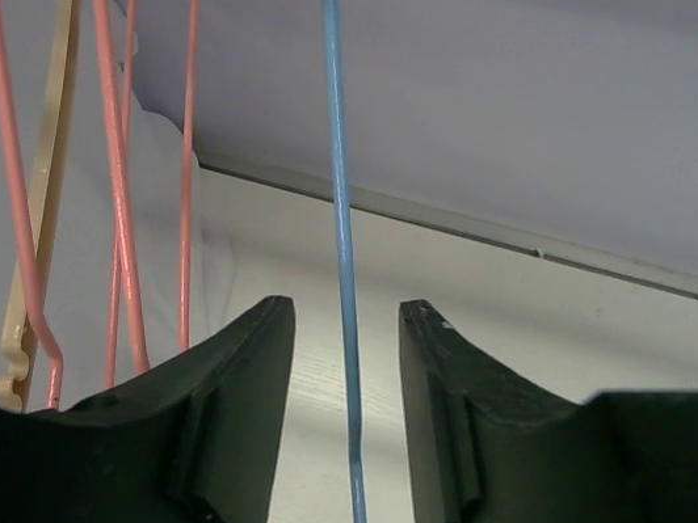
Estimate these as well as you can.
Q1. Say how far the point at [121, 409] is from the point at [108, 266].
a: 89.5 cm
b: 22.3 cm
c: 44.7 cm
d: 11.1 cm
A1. c

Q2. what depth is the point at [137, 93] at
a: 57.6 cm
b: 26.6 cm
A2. a

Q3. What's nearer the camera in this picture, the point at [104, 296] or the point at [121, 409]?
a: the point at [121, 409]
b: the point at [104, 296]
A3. a

